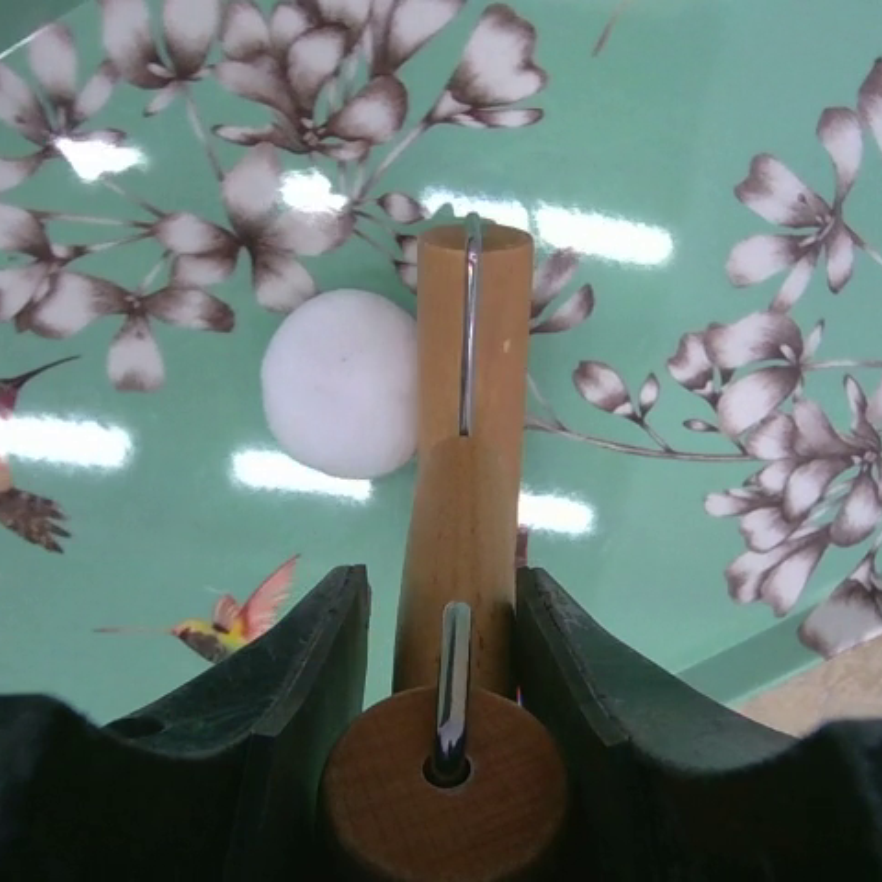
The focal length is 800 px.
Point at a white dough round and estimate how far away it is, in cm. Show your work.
Position in the image: (339, 366)
Endpoints: (339, 291), (339, 476)
Size in pixels = 476 - 291 = 185 px
Physical size ~ 5.7 cm
Distance = focal length * physical size / size in pixels = 800 * 5.7 / 185 = 24.6 cm
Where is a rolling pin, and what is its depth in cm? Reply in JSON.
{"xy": [447, 781], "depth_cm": 10.3}
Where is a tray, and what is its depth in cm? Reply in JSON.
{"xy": [814, 440], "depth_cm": 27.4}
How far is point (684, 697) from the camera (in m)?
0.086
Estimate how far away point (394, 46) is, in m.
0.221
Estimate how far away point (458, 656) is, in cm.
11.4
